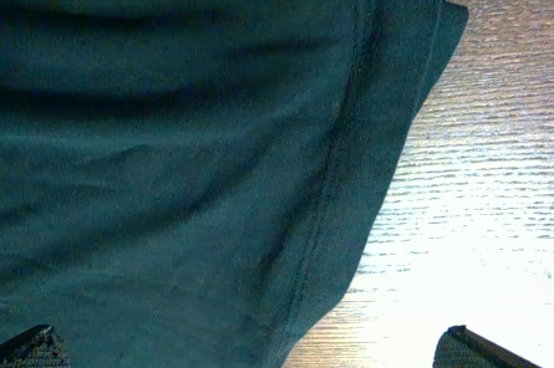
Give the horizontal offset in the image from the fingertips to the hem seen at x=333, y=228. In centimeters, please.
The side-to-side move that centers the gripper on the hem seen at x=333, y=228 is 3.5 cm right.
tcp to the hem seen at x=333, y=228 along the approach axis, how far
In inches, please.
The forward distance from the fingertips along the gripper's axis to the hem seen at x=333, y=228 is 3.0 in.
